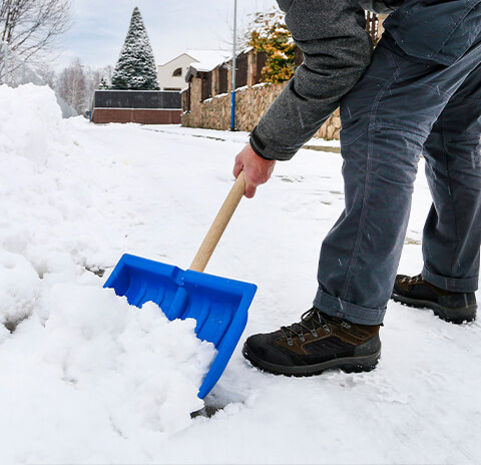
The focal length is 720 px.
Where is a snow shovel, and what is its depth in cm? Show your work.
Location: (194, 291)
Edge pixels: (170, 265), (228, 359)
Span in pixels = √((228 - 170)² + (359 - 265)²) = 110 px
Actual span ≈ 24.6 cm
Distance = focal length · actual span / span in pixels = 720 · 24.6 / 110 = 161.0 cm
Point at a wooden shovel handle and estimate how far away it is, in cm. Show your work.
Location: (218, 224)
Edge pixels: (195, 271), (243, 171)
Span in pixels = √((243 - 195)² + (271 - 171)²) = 111 px
Actual span ≈ 25.7 cm
Distance = focal length · actual span / span in pixels = 720 · 25.7 / 111 = 166.7 cm
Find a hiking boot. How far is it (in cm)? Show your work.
Location: (315, 347)
Edge pixels: (243, 351), (380, 342)
Span in pixels = √((380 - 243)² + (351 - 342)²) = 137 px
Actual span ≈ 30.1 cm
Distance = focal length · actual span / span in pixels = 720 · 30.1 / 137 = 158.2 cm
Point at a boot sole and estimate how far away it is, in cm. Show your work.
Location: (317, 367)
Edge pixels: (246, 358), (377, 363)
Span in pixels = √((377 - 246)² + (363 - 358)²) = 131 px
Actual span ≈ 28.8 cm
Distance = focal length · actual span / span in pixels = 720 · 28.8 / 131 = 158.3 cm
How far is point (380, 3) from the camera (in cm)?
154.7
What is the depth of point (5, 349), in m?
1.526
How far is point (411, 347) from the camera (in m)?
1.694
